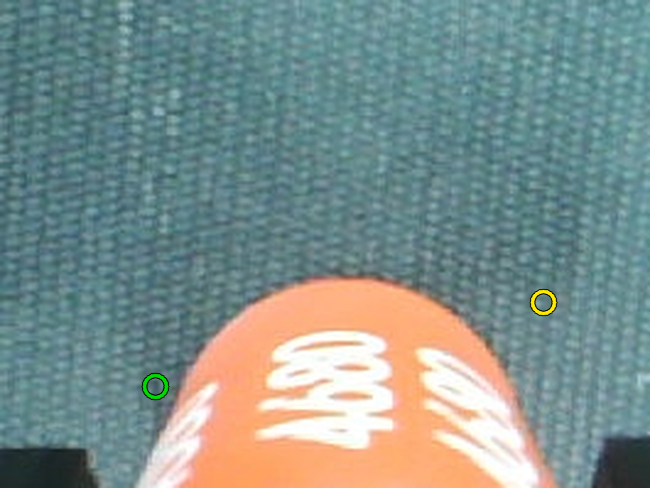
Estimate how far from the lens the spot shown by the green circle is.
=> 16.0 cm.
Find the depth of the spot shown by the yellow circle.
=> 15.6 cm.
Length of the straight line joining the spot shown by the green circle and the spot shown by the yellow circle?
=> 5.1 cm.
